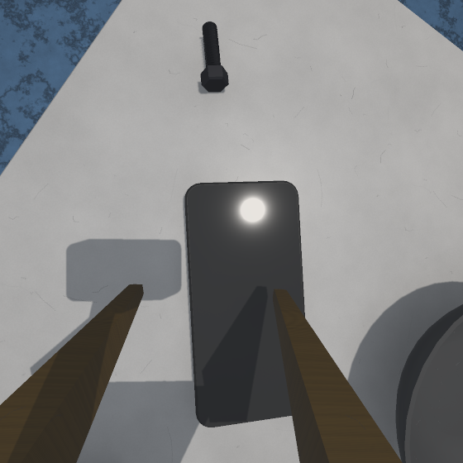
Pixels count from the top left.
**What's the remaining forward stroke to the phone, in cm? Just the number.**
1.3

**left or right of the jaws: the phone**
right

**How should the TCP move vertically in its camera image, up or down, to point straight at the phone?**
down

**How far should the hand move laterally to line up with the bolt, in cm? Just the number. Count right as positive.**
0.2

